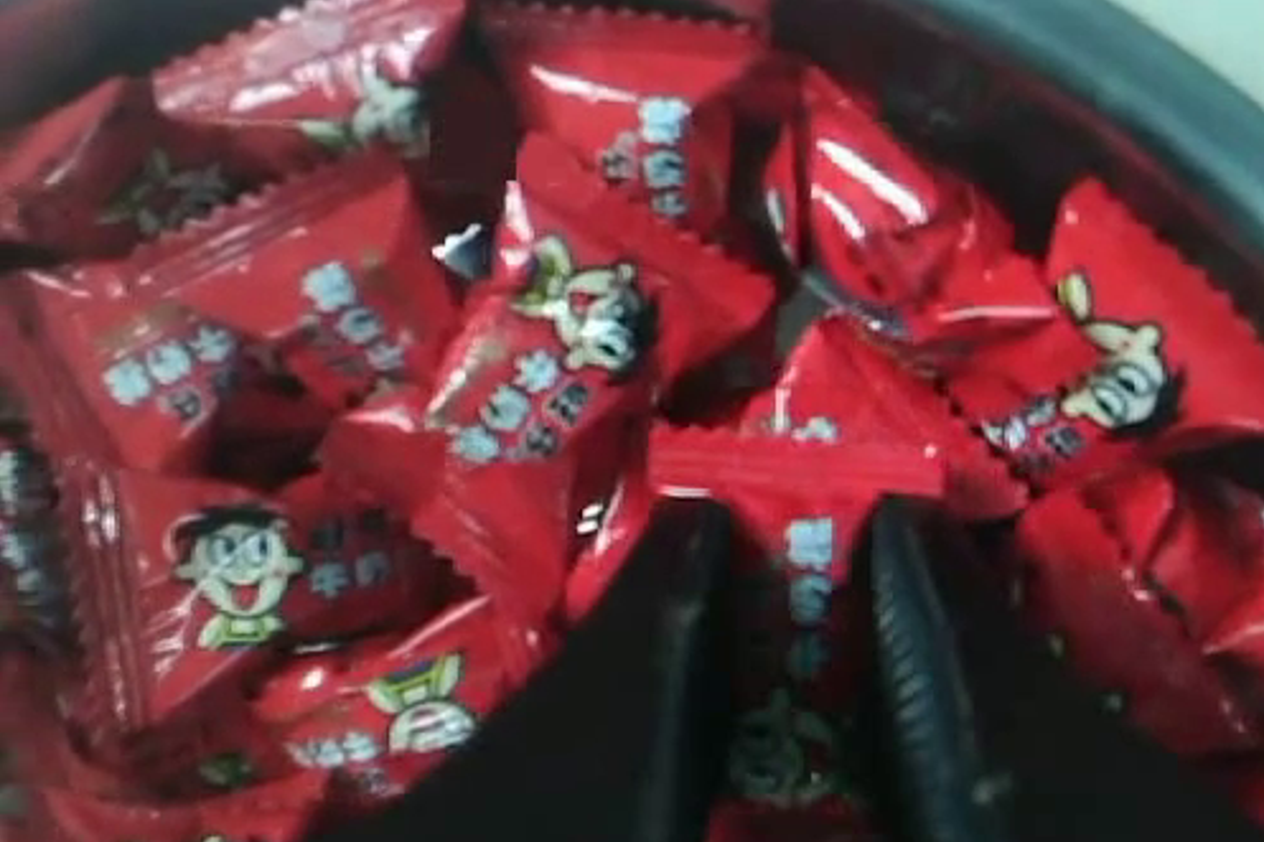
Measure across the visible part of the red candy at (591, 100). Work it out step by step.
Actual size ≈ 2.3 cm
Edge pixels: (510, 82), (731, 133)
Apparent size = √((731 − 510)² + (133 − 82)²) = 227 px
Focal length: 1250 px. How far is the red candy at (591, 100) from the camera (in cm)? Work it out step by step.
Depth = focal length × actual size / apparent size = 1250 × 2.3 / 227 = 12.7 cm
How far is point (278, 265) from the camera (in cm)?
12.9
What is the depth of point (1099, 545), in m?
0.122
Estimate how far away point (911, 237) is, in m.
0.120
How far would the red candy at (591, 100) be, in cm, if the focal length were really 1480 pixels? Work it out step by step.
Depth = focal length × actual size / apparent size = 1480 × 2.3 / 227 = 15.0 cm
